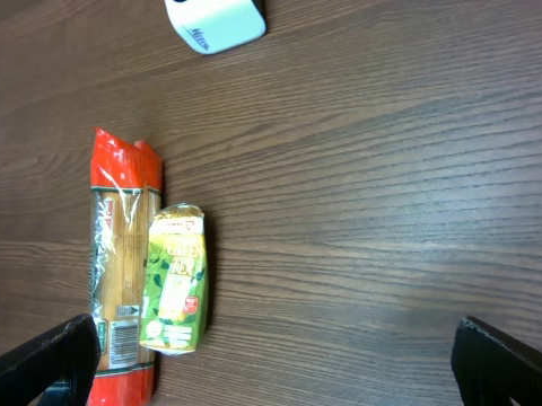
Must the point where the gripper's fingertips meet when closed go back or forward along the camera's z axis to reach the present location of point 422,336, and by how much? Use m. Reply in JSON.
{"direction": "forward", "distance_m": 0.193}

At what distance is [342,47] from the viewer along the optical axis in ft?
1.14

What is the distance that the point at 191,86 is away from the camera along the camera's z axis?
421mm

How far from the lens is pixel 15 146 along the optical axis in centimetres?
55.6

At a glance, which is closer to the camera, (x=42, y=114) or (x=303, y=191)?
(x=303, y=191)

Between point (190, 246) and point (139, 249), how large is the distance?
6.2 centimetres

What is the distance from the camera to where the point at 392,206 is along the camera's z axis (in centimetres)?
31.0

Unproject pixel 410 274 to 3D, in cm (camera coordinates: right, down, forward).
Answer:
(11.4, 5.8, 29.7)

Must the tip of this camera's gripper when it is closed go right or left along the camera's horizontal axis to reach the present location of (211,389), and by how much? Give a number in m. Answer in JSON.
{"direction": "left", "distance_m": 0.059}

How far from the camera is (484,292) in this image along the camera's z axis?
27.3cm

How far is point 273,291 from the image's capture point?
1.137 ft

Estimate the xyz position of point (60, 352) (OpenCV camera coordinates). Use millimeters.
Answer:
(-46, 33, 80)

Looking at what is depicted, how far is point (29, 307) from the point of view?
0.49 metres

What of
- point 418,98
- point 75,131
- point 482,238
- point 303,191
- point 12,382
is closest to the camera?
point 12,382

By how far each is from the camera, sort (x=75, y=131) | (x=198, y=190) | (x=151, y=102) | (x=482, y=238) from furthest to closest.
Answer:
(x=75, y=131) → (x=151, y=102) → (x=198, y=190) → (x=482, y=238)

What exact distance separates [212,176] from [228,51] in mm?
141

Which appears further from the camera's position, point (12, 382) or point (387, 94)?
point (387, 94)

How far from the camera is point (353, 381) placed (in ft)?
1.00

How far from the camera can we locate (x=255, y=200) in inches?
14.43

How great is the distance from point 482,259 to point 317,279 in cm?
13.3

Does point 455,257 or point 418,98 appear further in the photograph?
point 418,98

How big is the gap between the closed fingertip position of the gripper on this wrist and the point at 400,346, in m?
0.24

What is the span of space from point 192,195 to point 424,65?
0.26 m

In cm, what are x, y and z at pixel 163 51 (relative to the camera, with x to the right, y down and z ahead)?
(-13.2, -18.6, 44.8)

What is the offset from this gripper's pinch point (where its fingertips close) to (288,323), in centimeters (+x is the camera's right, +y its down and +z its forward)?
(1.6, 7.6, 24.2)

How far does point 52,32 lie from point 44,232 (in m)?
0.31
